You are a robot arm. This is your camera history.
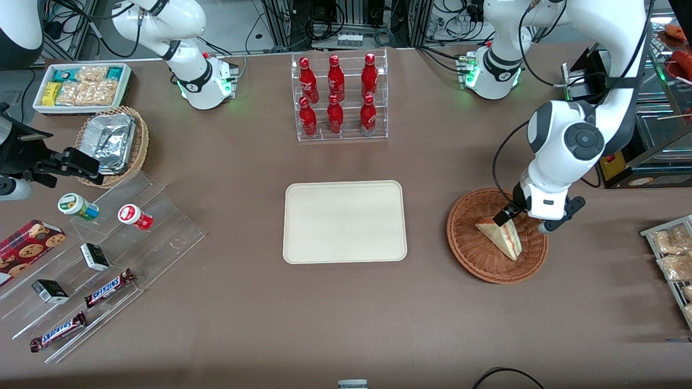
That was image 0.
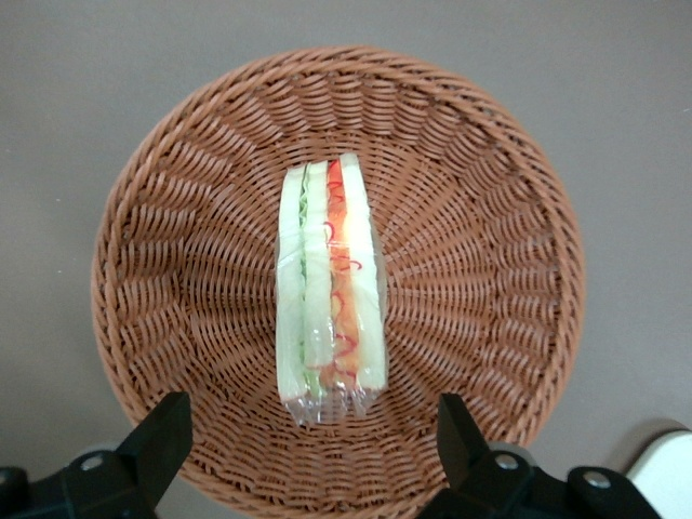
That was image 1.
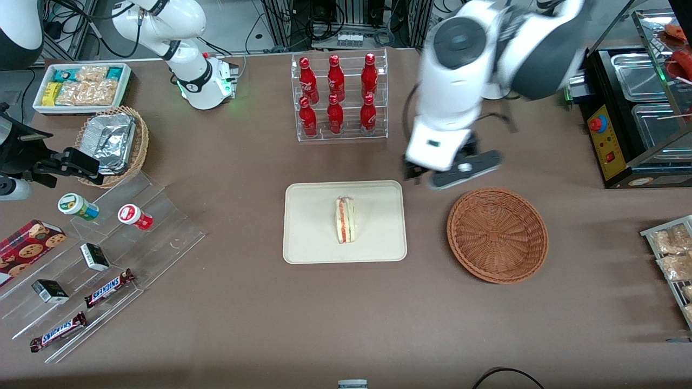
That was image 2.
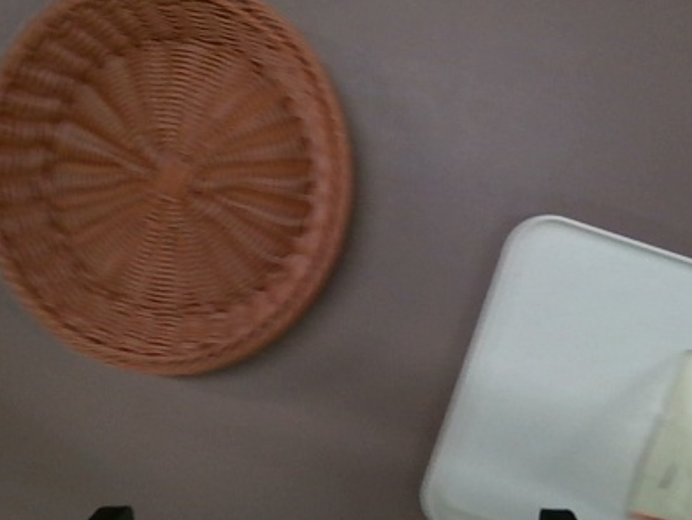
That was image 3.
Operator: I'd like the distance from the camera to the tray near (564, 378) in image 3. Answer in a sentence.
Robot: Measured from the camera, the tray near (564, 378) in image 3 is 51.7cm away.
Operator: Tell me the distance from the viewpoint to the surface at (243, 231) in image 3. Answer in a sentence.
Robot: The camera depth at the surface at (243, 231) in image 3 is 54.4cm.
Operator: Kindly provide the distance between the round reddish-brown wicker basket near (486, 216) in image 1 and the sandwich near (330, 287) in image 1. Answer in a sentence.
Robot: The round reddish-brown wicker basket near (486, 216) in image 1 and the sandwich near (330, 287) in image 1 sit about 14.4cm from each other.
